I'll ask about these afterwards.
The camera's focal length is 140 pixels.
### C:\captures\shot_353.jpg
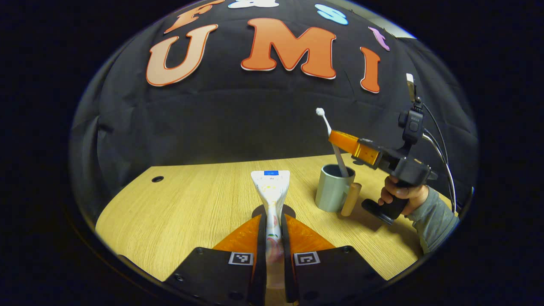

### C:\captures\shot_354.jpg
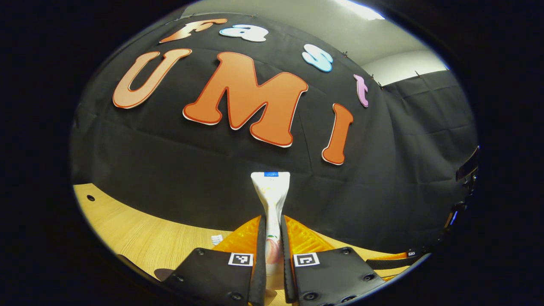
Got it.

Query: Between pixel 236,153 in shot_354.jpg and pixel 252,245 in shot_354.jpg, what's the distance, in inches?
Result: Roughly 14.3 in.
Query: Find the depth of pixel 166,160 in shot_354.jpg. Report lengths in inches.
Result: I'd estimate 12.5 in.
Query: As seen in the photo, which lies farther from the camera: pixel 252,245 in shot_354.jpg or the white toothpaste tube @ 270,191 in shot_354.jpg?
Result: It's the white toothpaste tube @ 270,191 in shot_354.jpg.
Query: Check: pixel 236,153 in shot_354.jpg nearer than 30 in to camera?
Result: yes
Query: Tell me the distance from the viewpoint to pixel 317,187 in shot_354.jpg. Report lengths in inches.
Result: Approximately 22.1 in.
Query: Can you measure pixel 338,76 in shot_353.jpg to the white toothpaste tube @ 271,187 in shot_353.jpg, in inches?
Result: That's roughly 26.3 in.
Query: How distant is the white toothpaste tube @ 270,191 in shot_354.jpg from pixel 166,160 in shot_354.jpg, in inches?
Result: approx 14.2 in
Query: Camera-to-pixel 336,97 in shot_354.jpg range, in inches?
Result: Close to 23.0 in.
